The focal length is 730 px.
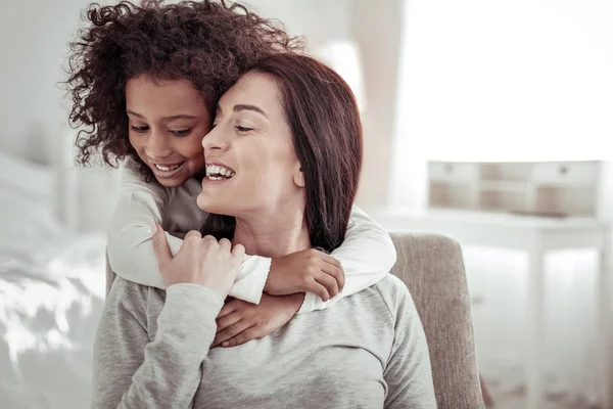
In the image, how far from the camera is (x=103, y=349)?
863mm

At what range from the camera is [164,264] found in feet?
2.89

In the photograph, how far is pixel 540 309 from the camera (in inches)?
96.7

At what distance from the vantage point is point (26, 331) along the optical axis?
1597 millimetres

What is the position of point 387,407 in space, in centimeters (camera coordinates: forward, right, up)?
(97, 11, -27)

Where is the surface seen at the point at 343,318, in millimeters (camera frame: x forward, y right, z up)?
(956, 49, -150)

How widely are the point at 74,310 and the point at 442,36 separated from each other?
2248 millimetres

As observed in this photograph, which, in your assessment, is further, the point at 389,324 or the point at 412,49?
the point at 412,49

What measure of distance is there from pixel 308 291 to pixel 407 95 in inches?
107

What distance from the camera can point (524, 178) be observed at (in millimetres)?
2904

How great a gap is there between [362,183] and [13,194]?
5.76 feet

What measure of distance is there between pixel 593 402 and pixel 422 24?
184cm

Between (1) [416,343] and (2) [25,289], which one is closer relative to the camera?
(1) [416,343]

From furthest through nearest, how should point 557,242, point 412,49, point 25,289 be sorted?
point 412,49
point 557,242
point 25,289

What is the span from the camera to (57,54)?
329 cm

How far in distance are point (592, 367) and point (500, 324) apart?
17.4 inches

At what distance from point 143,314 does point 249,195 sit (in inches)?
7.8

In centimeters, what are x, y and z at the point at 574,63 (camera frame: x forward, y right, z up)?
(285, 105, 55)

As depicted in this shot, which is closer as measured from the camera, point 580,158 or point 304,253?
point 304,253

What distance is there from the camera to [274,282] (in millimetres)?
893

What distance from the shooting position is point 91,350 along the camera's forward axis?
1.69m

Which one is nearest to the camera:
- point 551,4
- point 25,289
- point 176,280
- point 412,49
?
point 176,280

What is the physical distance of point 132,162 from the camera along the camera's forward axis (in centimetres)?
106
